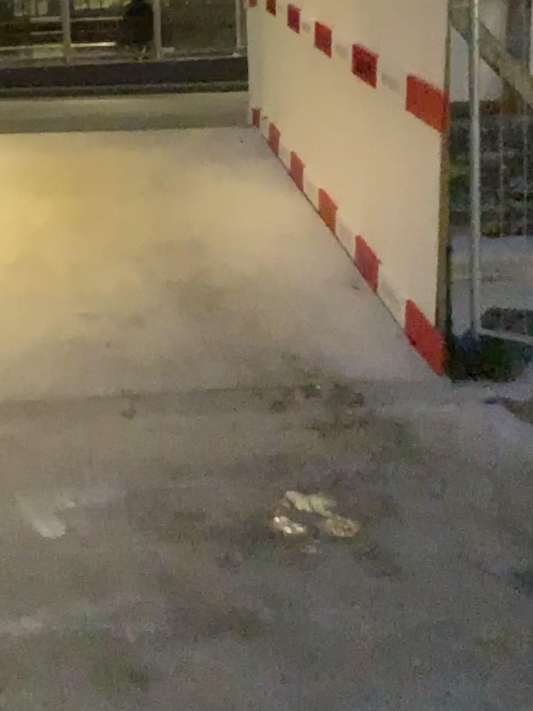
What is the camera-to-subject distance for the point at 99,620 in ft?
10.00

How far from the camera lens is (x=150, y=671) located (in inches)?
111

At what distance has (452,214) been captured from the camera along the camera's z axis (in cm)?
490

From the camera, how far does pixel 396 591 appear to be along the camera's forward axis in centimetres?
319

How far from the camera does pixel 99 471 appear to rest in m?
3.96

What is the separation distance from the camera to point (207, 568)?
10.9ft

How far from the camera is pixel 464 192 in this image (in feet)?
15.9

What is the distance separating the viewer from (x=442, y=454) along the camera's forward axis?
408 centimetres
